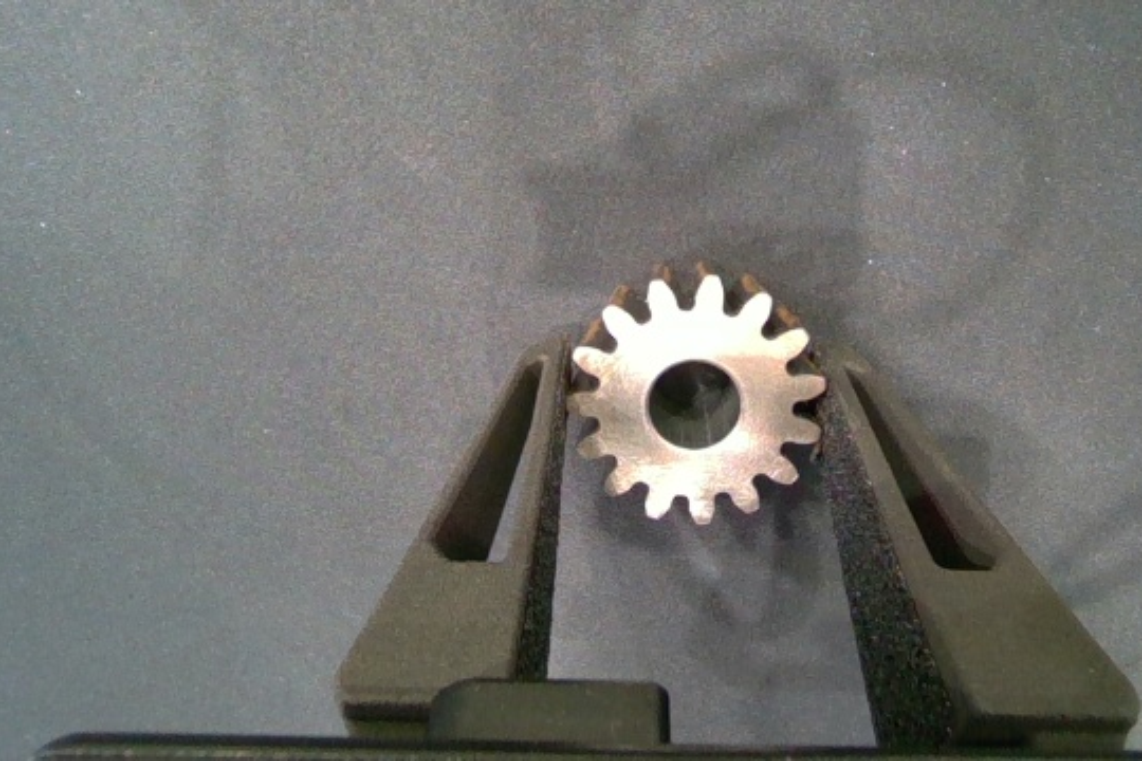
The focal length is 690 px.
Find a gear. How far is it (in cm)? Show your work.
Location: (698, 392)
Edge pixels: (687, 498), (708, 271)
Apparent size = sqrt((708 - 687)^2 + (498 - 271)^2) = 228 px
Actual size: about 3.9 cm
Distance from the camera = focal length * actual size / apparent size = 690 * 3.9 / 228 = 11.8 cm
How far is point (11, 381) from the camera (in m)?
0.14
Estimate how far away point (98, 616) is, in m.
0.16
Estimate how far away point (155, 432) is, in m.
0.14
